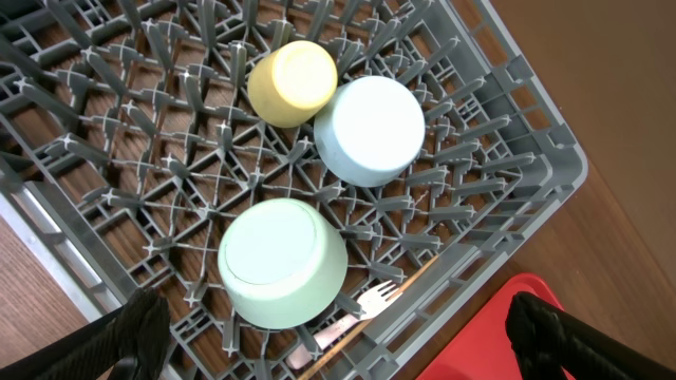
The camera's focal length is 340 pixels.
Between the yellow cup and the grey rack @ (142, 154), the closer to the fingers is the yellow cup.
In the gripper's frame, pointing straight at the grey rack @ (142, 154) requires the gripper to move down.
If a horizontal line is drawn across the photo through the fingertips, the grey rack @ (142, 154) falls above it.
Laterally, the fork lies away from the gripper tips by 45 mm right.
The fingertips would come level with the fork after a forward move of 193 mm.
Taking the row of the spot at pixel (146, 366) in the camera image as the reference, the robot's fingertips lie above it.
